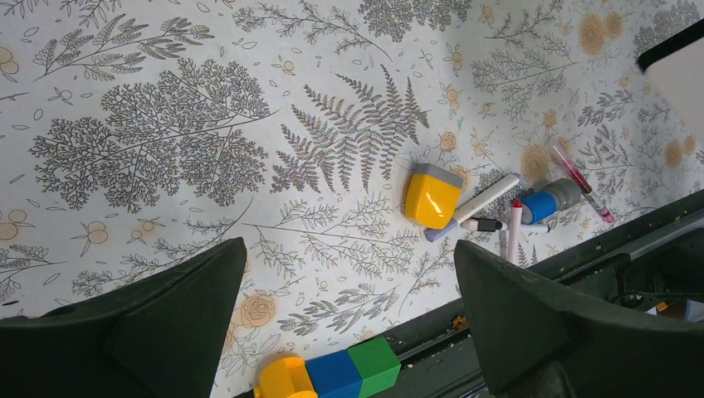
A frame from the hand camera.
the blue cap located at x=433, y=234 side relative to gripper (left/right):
Right
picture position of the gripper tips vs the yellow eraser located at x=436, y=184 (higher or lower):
Lower
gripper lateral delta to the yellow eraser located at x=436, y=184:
74 millimeters right
